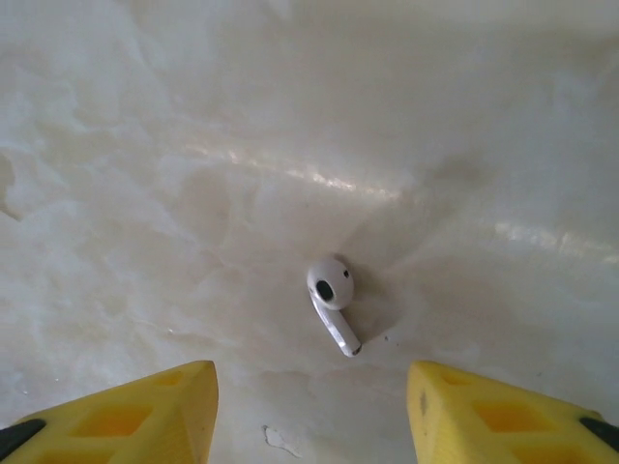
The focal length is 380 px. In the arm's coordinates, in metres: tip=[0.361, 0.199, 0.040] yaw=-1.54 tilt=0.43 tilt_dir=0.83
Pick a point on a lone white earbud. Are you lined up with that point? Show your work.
Lone white earbud: pixel (331, 300)
Going straight down, the gripper lands at: (341, 332)
Offset right in the picture ≈ 0.000 m
Offset up in the picture ≈ 0.015 m
Picture right, in the arm's axes = (cos(yaw), sin(yaw)) = (cos(-1.54), sin(-1.54)) = (0.031, -1.000)
Picture up, in the arm's axes = (-sin(yaw), cos(yaw)) = (1.000, 0.031)
Move = offset right × picture right + offset up × picture up = 0.000 × (0.031, -1.000) + 0.015 × (1.000, 0.031) = (0.015, 0.000) m
New position = tip + move = (0.361, 0.199) + (0.015, 0.000) = (0.376, 0.199) m
Distance to move = √(0.015² + 0.000²) = 0.015 m
Lined up (within 0.02 m)? 0.015 < 0.02, so yes
